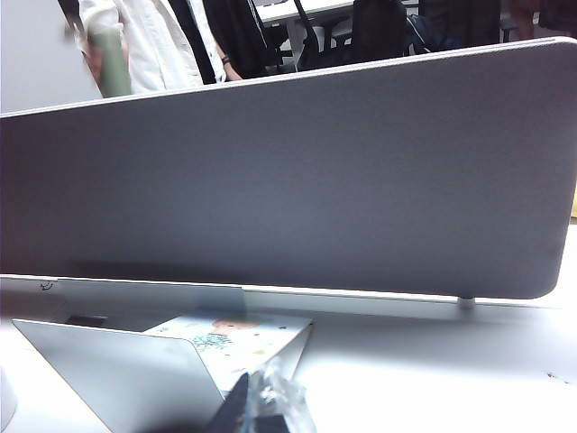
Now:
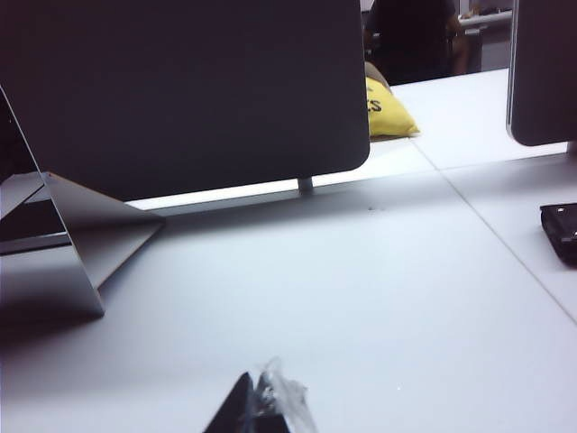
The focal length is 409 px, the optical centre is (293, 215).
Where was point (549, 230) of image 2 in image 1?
out of view
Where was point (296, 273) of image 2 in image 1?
out of view
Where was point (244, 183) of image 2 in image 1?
[397, 291]
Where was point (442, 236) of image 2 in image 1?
out of view
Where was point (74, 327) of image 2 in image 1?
out of view
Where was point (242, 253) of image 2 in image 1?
[397, 414]
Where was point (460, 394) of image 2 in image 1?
out of view
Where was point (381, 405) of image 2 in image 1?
out of view
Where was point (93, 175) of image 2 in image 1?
[250, 264]
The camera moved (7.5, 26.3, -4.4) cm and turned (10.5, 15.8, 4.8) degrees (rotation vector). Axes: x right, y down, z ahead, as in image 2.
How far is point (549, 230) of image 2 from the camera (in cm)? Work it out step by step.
In image 1: out of view, so can't triangulate
Depth ~ 41.6 cm
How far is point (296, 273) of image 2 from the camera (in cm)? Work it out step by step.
In image 1: out of view, so can't triangulate
Depth ~ 43.3 cm
